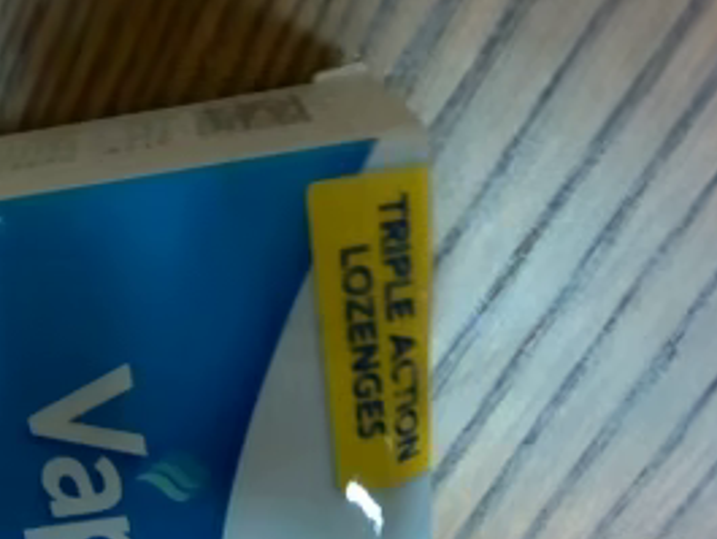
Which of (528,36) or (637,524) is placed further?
(637,524)

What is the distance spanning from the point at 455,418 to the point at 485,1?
0.191ft

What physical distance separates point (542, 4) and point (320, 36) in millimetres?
26

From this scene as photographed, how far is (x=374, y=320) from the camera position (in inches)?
3.11

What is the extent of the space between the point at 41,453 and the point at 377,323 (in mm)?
33

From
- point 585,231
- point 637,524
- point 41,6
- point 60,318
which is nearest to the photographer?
point 60,318

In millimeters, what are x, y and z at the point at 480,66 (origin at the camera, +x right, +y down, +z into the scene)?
(14, -24, 111)

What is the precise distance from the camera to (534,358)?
131 mm

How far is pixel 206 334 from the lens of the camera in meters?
0.076

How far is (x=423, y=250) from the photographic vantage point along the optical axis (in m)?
0.077

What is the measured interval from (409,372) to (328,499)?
0.015 metres

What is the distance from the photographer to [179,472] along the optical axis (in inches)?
3.19

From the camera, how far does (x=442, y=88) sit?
11.1 centimetres

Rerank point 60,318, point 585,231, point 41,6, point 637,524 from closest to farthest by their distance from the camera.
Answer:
point 60,318, point 41,6, point 585,231, point 637,524

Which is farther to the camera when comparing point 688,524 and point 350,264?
point 688,524

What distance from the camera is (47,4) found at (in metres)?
0.093

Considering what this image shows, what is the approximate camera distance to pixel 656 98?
119 millimetres

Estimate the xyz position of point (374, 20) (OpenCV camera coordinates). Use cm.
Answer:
(0.1, -2.9, 10.4)

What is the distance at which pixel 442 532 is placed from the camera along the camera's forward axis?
142mm

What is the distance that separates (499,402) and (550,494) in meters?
0.021

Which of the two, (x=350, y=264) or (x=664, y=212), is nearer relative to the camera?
(x=350, y=264)

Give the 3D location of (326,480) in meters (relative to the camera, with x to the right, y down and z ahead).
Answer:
(-0.003, 0.020, 0.085)
